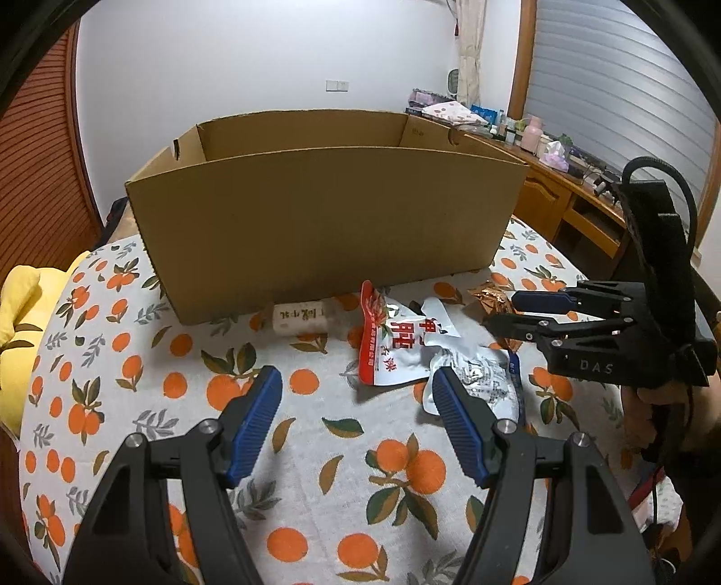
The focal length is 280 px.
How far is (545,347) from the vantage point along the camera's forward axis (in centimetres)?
13.4

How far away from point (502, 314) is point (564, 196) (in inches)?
49.71

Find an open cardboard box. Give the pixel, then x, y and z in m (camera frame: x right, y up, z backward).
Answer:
(324, 216), at (-0.021, 0.052, -0.168)

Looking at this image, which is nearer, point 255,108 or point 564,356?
point 564,356

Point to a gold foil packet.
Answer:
(491, 299)

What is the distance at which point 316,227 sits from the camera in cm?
17.1

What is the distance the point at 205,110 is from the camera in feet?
4.345

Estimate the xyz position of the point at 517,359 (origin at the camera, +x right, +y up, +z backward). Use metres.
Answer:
(0.126, -0.048, -0.190)

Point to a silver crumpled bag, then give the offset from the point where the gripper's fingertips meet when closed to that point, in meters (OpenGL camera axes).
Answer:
(482, 382), offset (0.081, -0.020, -0.032)

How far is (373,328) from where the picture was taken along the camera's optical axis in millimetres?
170

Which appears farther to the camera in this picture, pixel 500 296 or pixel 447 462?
pixel 500 296

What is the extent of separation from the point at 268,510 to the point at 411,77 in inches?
99.14

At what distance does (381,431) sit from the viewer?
15.0 cm

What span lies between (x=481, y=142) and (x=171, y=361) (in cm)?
34.6

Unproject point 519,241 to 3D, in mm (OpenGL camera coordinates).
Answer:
(226, 81, -337)

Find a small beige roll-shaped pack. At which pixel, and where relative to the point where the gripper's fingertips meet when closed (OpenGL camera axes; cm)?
(299,317), offset (-4.1, 2.2, -6.1)

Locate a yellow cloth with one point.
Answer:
[18, 324]

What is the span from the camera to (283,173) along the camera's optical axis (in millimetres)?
137

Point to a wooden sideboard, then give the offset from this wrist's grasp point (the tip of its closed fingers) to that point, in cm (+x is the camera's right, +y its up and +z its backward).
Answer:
[577,198], offset (101.5, 50.5, -79.6)

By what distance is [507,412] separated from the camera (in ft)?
0.501

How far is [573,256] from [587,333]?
63.51 inches

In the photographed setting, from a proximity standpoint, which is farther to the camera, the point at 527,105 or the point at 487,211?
the point at 527,105

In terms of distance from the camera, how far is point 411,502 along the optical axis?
11.8cm
